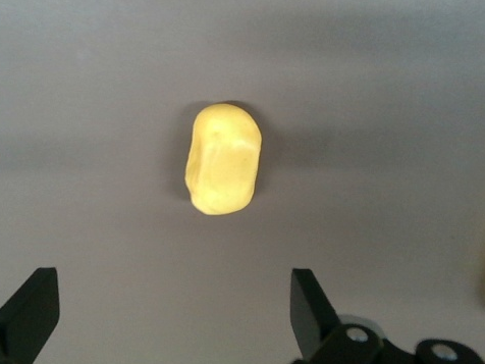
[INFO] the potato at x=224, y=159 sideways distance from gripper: right by 2.9 cm
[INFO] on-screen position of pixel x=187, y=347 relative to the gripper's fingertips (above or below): below
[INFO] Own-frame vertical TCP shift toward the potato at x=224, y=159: up
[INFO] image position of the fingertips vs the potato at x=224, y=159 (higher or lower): lower
